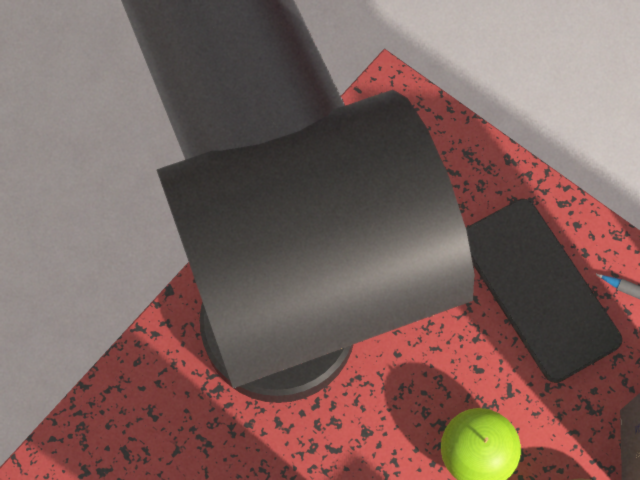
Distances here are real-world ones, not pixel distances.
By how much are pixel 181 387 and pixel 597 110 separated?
1293 millimetres

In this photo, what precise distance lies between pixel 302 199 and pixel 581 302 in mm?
577

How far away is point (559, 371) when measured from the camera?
0.951 m

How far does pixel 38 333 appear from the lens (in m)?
1.905

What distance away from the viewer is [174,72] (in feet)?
1.653

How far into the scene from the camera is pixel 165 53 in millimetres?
509

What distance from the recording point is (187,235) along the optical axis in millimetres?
441

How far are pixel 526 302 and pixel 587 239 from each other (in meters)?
0.084

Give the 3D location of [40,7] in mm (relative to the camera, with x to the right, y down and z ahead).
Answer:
(-520, -432, 2124)

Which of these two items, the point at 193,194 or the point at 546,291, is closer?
the point at 193,194

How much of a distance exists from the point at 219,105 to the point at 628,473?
1.853ft

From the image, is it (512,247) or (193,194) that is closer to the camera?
(193,194)

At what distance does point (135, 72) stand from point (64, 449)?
1237 millimetres

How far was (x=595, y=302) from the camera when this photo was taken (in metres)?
0.971

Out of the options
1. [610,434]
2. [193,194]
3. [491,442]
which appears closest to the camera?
[193,194]

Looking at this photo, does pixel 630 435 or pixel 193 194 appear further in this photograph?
pixel 630 435

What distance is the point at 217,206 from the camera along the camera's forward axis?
44.5 centimetres

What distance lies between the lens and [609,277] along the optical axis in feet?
3.213

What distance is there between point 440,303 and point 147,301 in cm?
149.0

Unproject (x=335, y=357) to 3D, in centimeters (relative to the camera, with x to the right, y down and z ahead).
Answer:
(1.3, 9.6, 92.9)

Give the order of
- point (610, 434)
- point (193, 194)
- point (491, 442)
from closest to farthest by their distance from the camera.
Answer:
point (193, 194)
point (491, 442)
point (610, 434)

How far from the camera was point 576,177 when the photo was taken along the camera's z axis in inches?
78.54

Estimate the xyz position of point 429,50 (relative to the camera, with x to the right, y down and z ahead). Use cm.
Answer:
(20.0, -34.6, 208.5)
